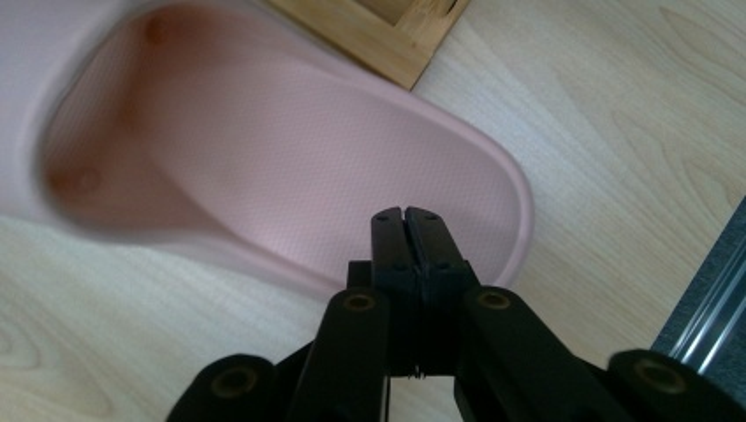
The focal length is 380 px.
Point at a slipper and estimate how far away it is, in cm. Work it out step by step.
Pixel: (206, 143)
Edge pixels: (231, 266), (290, 25)
Apparent size = sqrt((290 - 231)^2 + (266 - 25)^2) = 248 px
True size: about 10.6 cm
Depth = focal length * true size / apparent size = 380 * 10.6 / 248 = 16.2 cm
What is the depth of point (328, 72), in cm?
16.3
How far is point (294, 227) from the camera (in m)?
0.16
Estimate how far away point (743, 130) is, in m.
0.18
